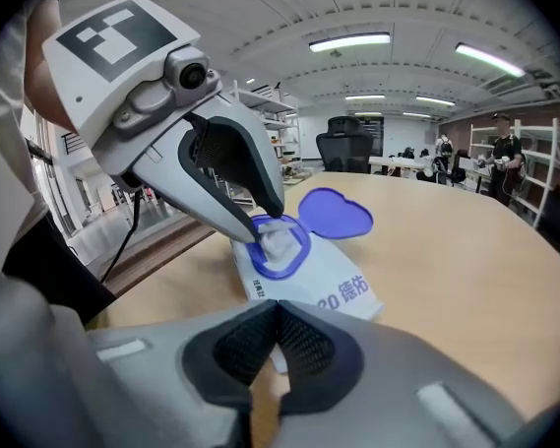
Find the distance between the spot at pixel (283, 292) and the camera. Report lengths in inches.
5.2 inches.

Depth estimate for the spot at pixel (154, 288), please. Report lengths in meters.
0.170 meters.

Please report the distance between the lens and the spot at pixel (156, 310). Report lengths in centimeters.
13.7 centimeters.

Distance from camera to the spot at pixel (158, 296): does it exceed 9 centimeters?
Yep.

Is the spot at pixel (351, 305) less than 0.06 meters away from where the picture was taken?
Nope.

